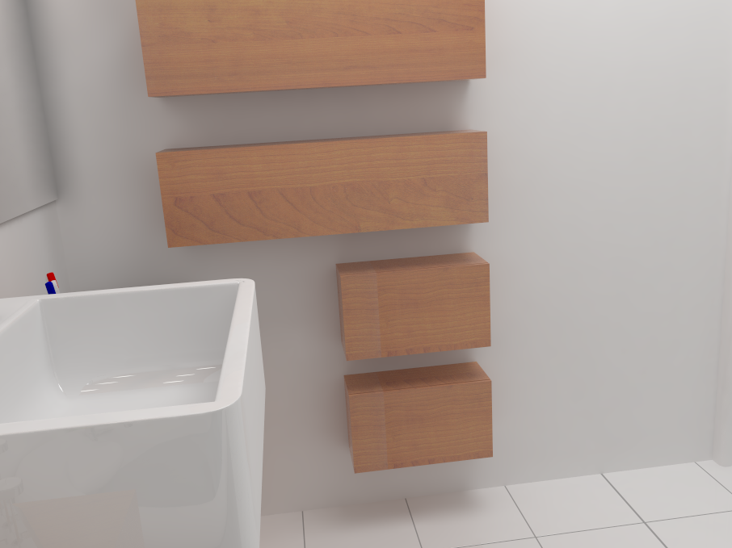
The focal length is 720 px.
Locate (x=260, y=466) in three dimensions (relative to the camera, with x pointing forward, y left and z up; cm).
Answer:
(108, 16, -29)

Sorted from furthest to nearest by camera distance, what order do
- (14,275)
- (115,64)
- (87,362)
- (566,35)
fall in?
(566,35) > (115,64) > (14,275) > (87,362)

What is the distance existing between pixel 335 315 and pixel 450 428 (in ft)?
1.56

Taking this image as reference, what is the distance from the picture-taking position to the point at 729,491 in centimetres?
223

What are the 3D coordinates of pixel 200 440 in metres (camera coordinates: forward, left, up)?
(0.82, 0.19, -0.19)

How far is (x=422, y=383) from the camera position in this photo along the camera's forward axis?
2.08 meters

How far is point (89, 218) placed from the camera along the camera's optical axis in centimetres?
199

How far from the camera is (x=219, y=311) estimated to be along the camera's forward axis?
4.68 ft

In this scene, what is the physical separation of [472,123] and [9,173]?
1207 mm

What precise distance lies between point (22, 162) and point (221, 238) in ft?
1.64

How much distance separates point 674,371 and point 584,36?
3.62 ft

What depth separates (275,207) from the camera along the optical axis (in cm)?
188

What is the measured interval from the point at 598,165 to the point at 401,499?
3.98 feet

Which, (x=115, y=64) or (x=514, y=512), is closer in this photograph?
(x=115, y=64)

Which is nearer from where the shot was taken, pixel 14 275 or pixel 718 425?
pixel 14 275

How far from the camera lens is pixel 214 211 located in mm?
1868

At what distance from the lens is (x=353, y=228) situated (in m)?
1.92

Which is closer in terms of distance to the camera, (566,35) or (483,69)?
(483,69)

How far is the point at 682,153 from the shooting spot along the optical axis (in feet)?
7.08

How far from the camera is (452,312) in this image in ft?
6.59

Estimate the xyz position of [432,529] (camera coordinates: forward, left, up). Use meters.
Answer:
(2.13, -0.20, -0.77)

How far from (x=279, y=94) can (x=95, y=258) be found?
2.25 ft

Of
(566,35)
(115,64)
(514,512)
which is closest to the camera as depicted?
(115,64)
